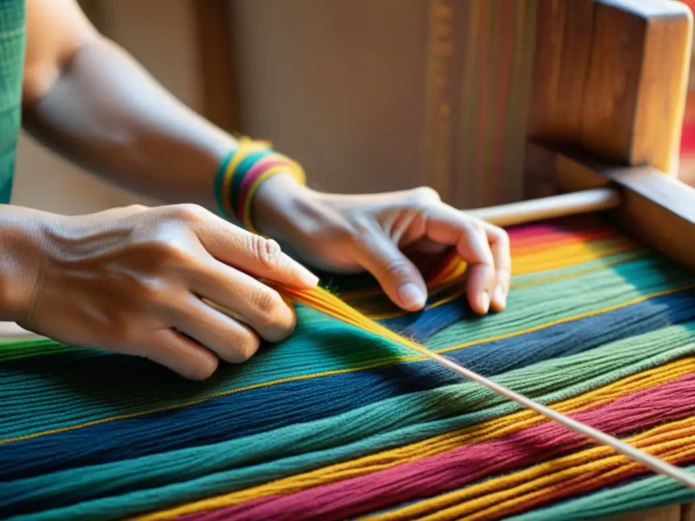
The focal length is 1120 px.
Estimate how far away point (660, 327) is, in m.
0.711
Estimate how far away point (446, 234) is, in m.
0.746
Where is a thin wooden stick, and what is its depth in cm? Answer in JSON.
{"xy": [548, 207], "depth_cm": 80.2}
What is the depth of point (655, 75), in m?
0.798
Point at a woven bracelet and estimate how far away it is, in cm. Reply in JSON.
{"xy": [249, 178], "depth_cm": 79.3}
